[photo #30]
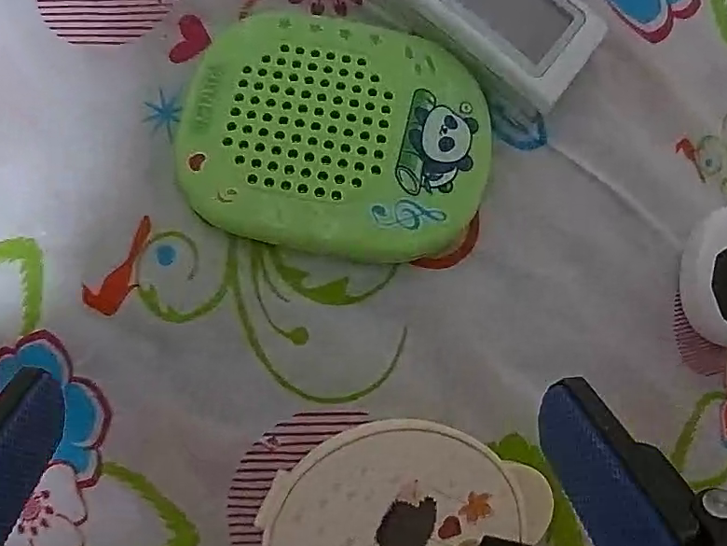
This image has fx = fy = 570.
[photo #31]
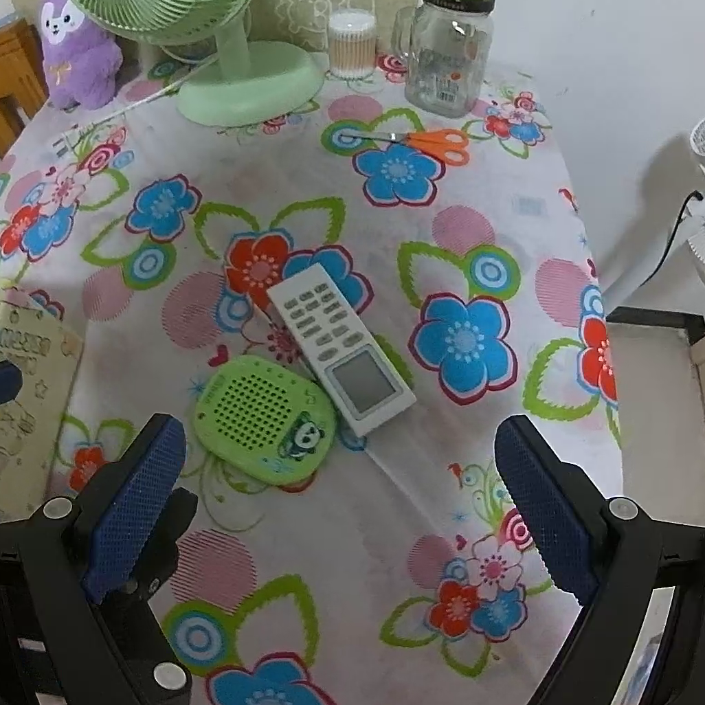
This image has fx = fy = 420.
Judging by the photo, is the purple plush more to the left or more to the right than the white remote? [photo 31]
left
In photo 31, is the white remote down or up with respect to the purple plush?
down
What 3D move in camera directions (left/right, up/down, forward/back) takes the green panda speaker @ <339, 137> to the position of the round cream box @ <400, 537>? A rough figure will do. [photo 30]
right 2 centimetres, down 11 centimetres and back 3 centimetres
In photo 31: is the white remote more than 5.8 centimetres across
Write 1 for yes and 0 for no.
0
